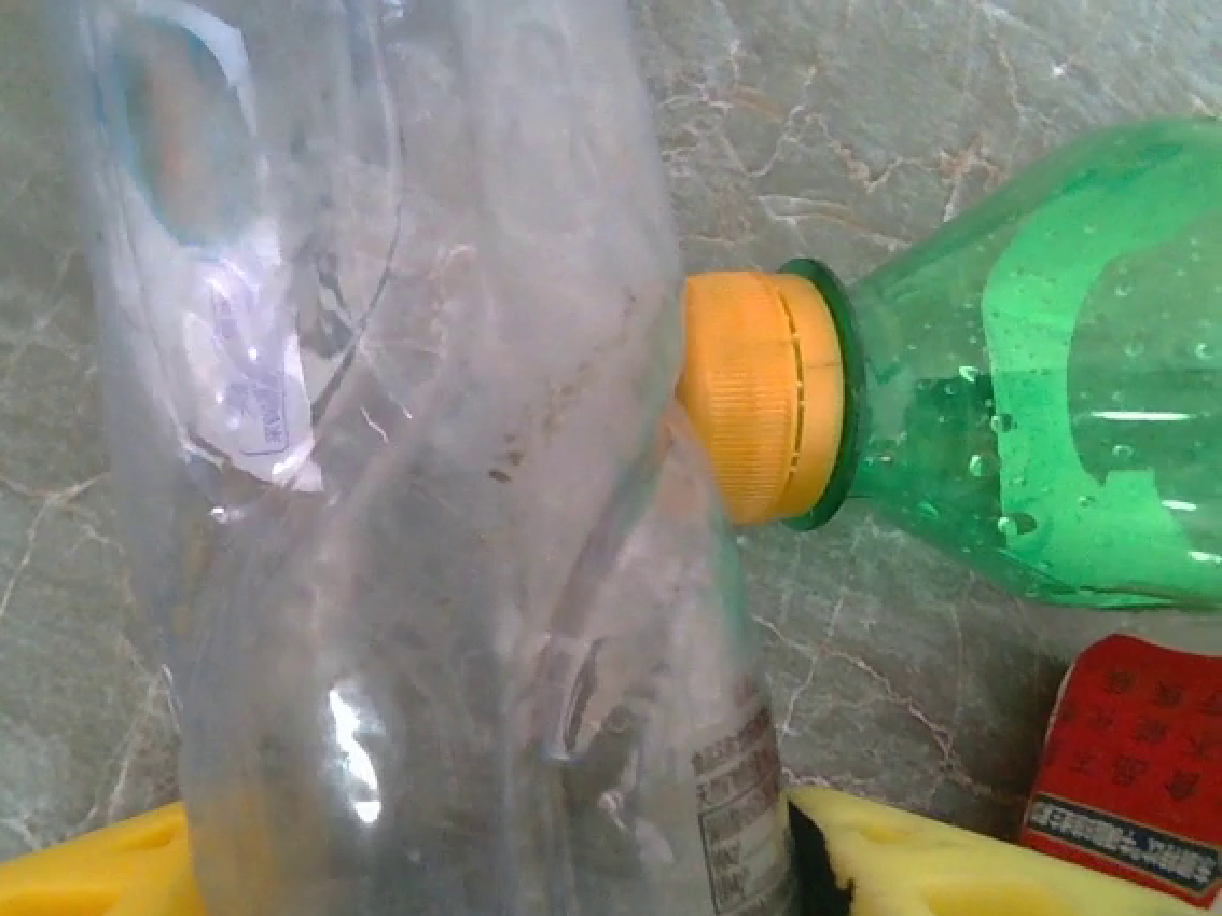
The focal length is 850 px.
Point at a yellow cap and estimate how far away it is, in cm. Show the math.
Location: (759, 389)
Edges: (760, 274), (760, 520)
Apparent size = 520 − 274 = 246 px
True size ≈ 2.8 cm
Depth = focal length × true size / apparent size = 850 × 2.8 / 246 = 9.7 cm
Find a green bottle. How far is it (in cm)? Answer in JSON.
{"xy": [1009, 386], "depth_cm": 9.0}
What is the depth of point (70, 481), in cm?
10.2
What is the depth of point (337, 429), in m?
0.066
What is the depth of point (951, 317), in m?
0.093
